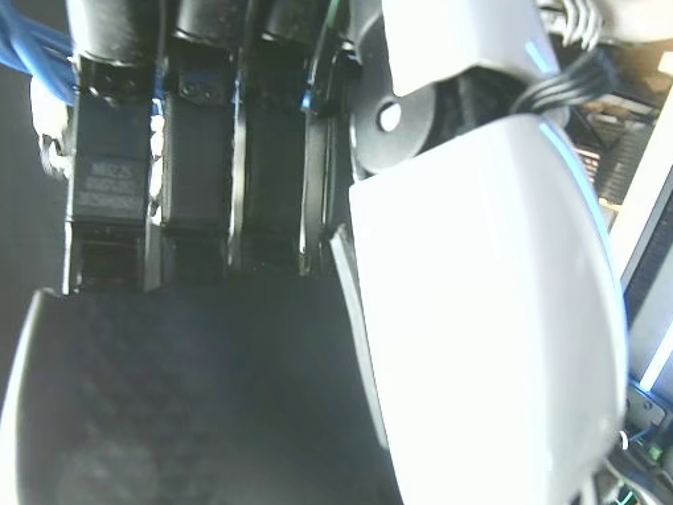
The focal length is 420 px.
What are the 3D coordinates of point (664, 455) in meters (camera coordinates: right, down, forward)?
(0.274, 0.170, 0.326)

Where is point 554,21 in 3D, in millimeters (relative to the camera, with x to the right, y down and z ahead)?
(448, -476, 841)

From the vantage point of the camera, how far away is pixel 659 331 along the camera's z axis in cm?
36.2

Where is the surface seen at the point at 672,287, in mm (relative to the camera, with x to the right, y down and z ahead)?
(298, 31, 353)

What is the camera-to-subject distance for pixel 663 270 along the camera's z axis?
36.1 cm

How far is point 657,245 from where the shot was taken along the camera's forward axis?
1.198 ft

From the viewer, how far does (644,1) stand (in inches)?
29.65

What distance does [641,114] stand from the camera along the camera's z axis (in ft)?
5.053

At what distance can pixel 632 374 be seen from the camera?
1.247 feet

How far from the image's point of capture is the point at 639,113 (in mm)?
1542

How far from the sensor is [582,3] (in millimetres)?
789

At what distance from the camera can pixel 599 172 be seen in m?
1.603
